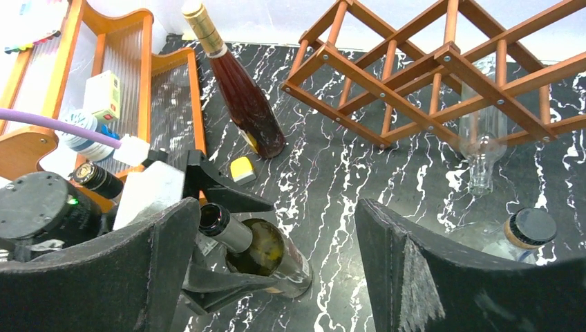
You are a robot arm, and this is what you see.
### To place the small yellow block at column 240, row 166 at the black cap at column 533, row 227, which direction across the image would it travel, left or right?
Right

### What 3D move in camera directions (left/right, up/down, forward/back) takes the wooden wine rack at column 428, row 67 to the position of the wine bottle at column 247, row 103? Round it.
Left 25 cm, then down 2 cm, then forward 11 cm

### Is the black cap at column 533, row 227 at a smaller or larger distance from the camera than the small yellow block at column 240, row 166? Say closer or farther.
Closer

### vertically in the picture, does the wooden wine rack at column 428, row 67 go down or up to reach the small yellow block at column 240, row 166?
Down

### The small yellow block at column 240, row 166 wider than 8 cm? Answer yes or no.
No

